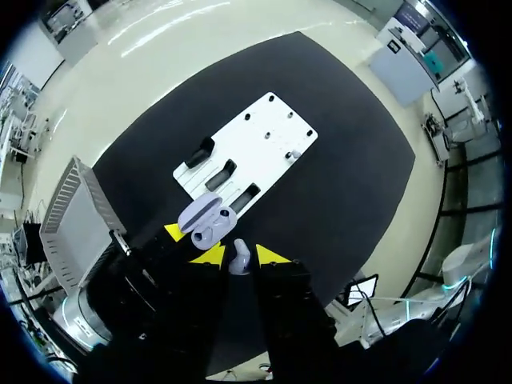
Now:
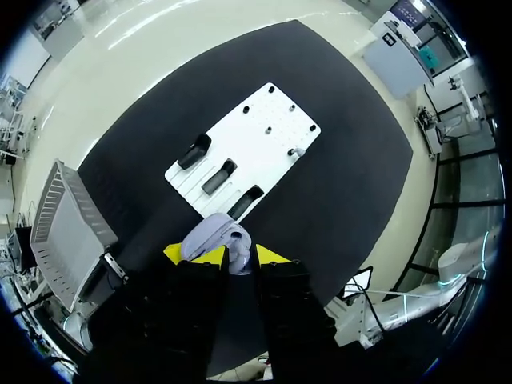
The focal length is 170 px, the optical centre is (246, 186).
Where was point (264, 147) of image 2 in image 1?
[263, 150]
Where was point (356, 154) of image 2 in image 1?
[354, 158]
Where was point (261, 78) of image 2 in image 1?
[262, 87]
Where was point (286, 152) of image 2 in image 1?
[284, 155]
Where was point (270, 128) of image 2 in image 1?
[268, 133]
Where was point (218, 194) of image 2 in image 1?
[219, 192]
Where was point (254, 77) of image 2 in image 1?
[257, 87]
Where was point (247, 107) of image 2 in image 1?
[248, 114]
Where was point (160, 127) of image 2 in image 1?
[170, 132]
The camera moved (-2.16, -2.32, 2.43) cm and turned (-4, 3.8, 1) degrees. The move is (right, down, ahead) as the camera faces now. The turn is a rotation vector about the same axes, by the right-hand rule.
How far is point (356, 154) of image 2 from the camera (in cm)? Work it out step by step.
Same point in image 1: (354, 158)
Lens distortion: too large to triangulate
Estimated depth: about 34.3 cm
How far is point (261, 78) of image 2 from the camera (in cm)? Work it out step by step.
Same point in image 1: (262, 87)
Lens distortion: too large to triangulate
Estimated depth: about 32.8 cm
